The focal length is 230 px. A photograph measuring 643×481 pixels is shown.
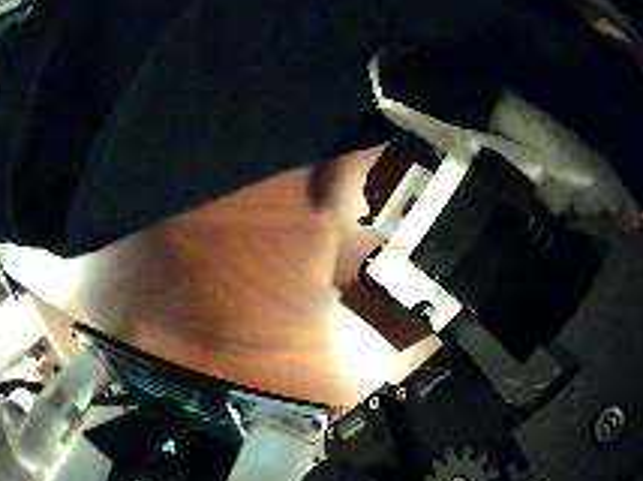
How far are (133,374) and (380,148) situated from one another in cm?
52.2

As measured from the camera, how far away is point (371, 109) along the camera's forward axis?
2.74 inches

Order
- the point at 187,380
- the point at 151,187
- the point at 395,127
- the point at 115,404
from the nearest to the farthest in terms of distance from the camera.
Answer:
the point at 395,127, the point at 151,187, the point at 187,380, the point at 115,404

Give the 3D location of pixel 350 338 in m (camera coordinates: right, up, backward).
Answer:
(0.014, -0.046, -0.102)

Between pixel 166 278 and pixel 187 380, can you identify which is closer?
pixel 166 278

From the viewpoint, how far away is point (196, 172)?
0.085 meters

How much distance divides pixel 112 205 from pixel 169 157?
58mm

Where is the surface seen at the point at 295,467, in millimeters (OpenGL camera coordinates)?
(-25, -271, -188)

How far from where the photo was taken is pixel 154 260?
10.8 centimetres

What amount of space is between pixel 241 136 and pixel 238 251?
4.7 centimetres

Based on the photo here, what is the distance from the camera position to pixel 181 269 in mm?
106

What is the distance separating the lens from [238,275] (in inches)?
3.96

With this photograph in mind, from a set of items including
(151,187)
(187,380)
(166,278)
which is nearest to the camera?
(151,187)

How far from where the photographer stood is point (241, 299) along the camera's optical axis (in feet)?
0.346

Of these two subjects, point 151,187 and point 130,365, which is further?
point 130,365

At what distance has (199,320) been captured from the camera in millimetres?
117

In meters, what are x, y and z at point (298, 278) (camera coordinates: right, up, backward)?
(-0.010, -0.016, -0.096)

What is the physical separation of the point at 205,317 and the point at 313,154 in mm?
104

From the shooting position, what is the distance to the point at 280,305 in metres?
0.102

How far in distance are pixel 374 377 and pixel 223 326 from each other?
3.52 inches

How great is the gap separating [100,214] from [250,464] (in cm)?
29.7

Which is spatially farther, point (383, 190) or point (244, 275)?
point (244, 275)

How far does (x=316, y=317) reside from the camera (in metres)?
0.101
